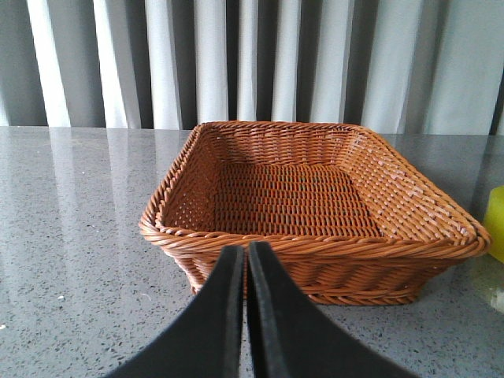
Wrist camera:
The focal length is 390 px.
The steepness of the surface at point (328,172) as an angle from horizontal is 1°.
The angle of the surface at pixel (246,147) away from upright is 16°.
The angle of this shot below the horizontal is 23°.
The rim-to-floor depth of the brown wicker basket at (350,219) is 6.0 cm.
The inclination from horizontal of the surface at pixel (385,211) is 63°.
